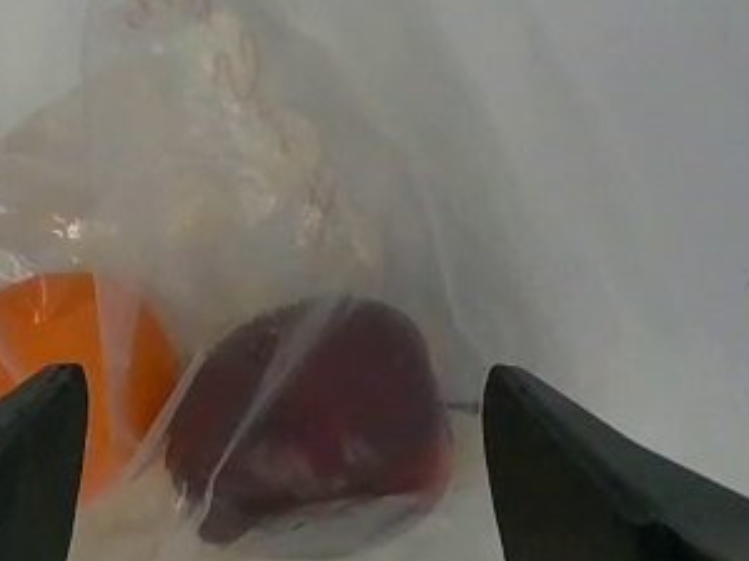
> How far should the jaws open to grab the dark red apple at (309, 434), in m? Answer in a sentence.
The real-world width of the dark red apple at (309, 434) is close to 0.083 meters.
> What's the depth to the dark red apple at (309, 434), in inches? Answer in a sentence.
In camera coordinates, the dark red apple at (309, 434) has a depth of 11.1 inches.
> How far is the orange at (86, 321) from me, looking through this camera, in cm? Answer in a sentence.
In this image, the depth of the orange at (86, 321) is roughly 30.7 centimeters.
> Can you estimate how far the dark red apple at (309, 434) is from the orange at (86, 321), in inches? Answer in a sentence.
The distance separating the orange at (86, 321) and the dark red apple at (309, 434) is roughly 3.1 inches.
